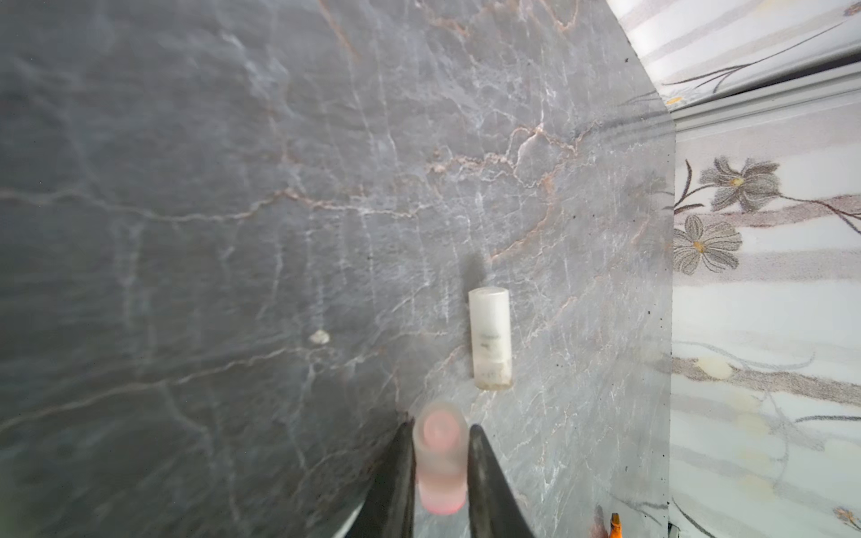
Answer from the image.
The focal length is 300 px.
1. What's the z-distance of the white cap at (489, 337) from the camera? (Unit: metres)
I'd say 0.11 metres.
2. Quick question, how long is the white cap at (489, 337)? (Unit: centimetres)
Looks like 4 centimetres.
